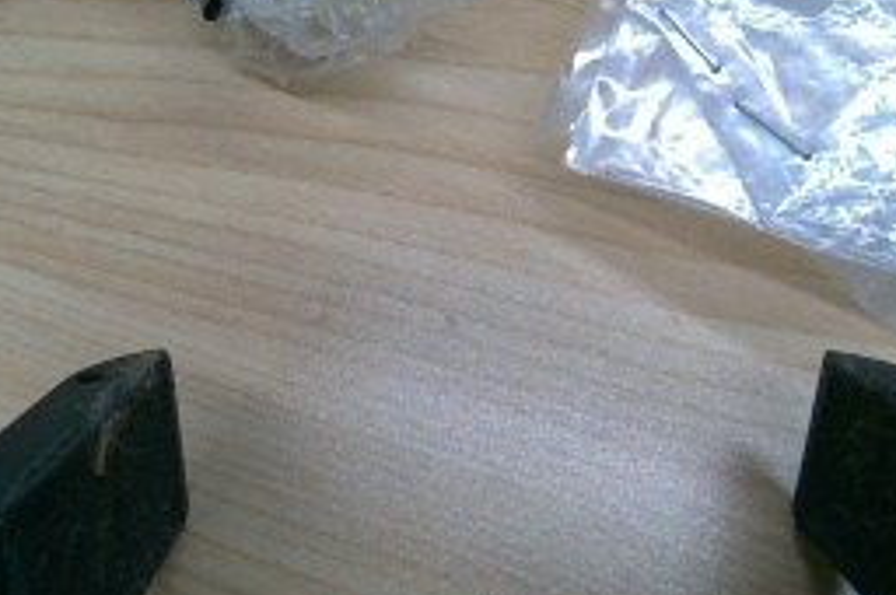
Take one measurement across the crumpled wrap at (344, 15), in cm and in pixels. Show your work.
True size ≈ 4.1 cm
Endpoints: (201, 15), (428, 15)
Size in pixels = 428 - 201 = 227 px
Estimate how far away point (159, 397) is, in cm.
8.4
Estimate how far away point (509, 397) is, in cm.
10.9
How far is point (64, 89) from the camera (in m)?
0.13
